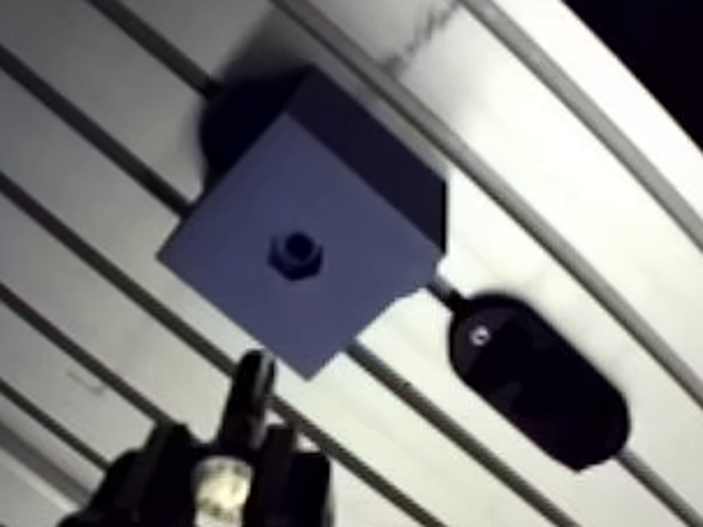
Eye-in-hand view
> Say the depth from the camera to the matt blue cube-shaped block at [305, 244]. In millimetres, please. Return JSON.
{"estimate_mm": 316}
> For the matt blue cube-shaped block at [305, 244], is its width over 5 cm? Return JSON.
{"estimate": true}
